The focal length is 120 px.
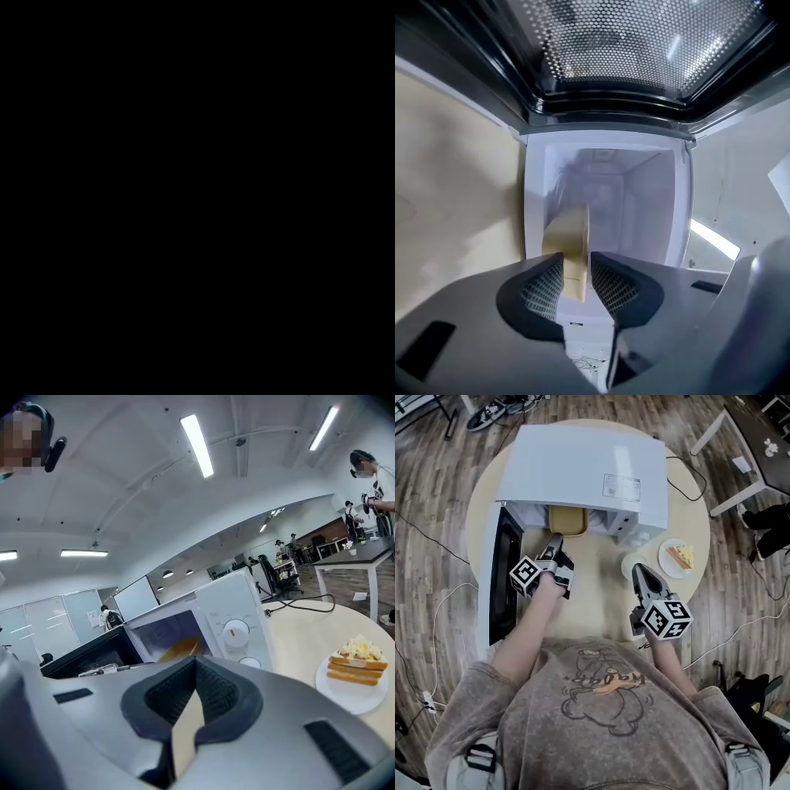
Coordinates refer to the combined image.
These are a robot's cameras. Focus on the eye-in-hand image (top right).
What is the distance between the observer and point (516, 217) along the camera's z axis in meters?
0.151

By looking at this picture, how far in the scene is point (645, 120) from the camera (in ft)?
0.336

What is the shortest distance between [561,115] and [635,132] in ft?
0.296

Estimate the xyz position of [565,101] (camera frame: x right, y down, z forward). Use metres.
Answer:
(-0.023, -0.090, 0.088)

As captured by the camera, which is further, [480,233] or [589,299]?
[589,299]

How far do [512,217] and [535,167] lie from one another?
80mm

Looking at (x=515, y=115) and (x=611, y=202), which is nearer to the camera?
(x=515, y=115)

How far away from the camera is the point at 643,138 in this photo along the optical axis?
142 mm

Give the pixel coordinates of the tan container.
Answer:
(570, 232)

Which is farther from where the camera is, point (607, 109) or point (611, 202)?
point (611, 202)

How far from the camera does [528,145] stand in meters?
0.141

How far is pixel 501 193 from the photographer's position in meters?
0.117

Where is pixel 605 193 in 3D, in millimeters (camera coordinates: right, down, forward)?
(45, -15, 406)

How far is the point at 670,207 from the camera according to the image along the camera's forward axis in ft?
0.498

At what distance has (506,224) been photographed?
129mm

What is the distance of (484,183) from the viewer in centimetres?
9.0

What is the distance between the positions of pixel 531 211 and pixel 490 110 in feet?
0.430

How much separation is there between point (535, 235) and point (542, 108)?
159 mm
